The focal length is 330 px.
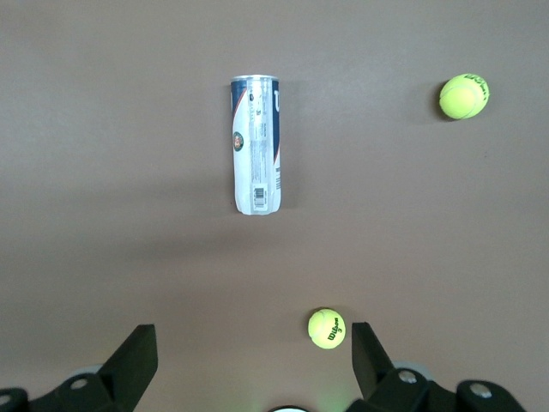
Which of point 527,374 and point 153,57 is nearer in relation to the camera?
point 153,57

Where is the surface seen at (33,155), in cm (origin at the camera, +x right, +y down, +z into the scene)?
(-42.1, -9.0, 57.0)

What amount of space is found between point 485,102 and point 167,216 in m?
0.548

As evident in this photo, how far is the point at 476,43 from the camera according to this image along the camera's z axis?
52.0cm

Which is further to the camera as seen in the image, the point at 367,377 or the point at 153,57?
the point at 153,57

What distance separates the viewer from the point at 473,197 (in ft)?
1.905

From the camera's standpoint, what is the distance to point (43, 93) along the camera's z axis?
1.791ft

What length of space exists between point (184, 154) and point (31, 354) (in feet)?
1.724

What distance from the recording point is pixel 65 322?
2.128 ft

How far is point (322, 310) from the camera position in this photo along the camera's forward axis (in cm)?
62.2

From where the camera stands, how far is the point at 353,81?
0.537 meters

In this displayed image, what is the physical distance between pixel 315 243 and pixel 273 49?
33.5cm

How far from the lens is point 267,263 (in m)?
0.615

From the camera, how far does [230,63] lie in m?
0.533

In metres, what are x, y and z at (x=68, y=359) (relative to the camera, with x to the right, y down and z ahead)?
(-0.424, 0.309, 0.668)

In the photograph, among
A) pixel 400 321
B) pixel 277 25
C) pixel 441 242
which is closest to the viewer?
pixel 277 25

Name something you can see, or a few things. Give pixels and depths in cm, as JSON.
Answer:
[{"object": "tennis can", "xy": [256, 144], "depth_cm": 49.5}]

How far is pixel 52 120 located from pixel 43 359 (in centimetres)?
47.9
